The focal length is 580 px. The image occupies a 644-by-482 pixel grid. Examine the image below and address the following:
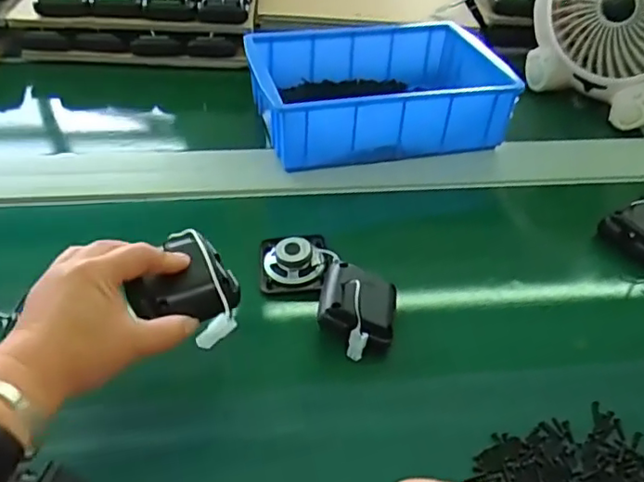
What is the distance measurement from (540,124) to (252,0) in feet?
1.533

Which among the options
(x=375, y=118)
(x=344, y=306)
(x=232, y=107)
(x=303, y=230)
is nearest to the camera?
(x=344, y=306)

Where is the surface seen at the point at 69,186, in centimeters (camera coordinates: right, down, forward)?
(-43.7, -9.4, 100.7)

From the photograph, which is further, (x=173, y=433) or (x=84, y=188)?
(x=84, y=188)

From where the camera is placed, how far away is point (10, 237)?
94.9 cm

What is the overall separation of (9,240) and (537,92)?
0.855 meters

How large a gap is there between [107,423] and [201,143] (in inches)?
23.57

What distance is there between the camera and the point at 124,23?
824 mm

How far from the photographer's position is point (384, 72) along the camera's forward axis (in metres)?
0.815

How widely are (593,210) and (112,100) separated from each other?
2.626 ft

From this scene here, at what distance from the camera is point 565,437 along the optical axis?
1.381 ft

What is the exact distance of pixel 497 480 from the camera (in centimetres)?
39.2

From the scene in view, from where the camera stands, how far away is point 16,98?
0.907m

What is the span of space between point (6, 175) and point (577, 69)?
35.56 inches

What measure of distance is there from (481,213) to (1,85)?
81.1cm

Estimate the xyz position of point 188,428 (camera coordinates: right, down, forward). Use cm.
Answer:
(-11.7, 16.5, 51.3)

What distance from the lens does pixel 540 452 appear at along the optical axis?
0.408 metres

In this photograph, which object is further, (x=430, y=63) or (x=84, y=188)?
(x=84, y=188)

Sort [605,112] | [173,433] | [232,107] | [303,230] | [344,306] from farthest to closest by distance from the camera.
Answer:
[303,230]
[232,107]
[605,112]
[173,433]
[344,306]

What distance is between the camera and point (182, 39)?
840 millimetres

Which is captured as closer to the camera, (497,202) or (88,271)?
(88,271)

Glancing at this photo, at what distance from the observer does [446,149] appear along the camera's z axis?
69.8cm

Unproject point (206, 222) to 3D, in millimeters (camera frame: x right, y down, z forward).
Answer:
(-214, -33, 1077)
